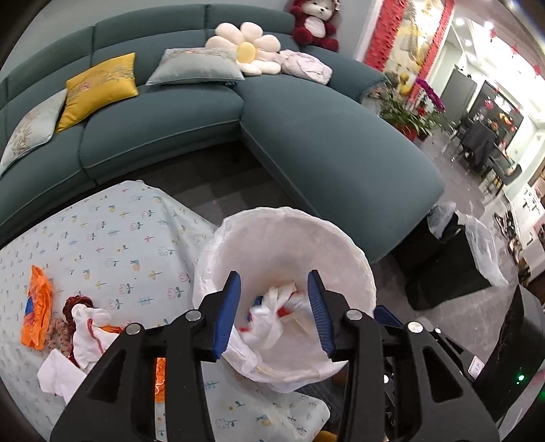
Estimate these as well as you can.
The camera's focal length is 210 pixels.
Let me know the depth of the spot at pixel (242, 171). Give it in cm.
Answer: 106.2 cm
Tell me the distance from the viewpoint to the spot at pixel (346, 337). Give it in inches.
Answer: 2.7 in
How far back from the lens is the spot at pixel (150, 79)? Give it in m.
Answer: 0.634 m
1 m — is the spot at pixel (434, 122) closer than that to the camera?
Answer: no
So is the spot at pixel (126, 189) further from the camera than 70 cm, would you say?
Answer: no
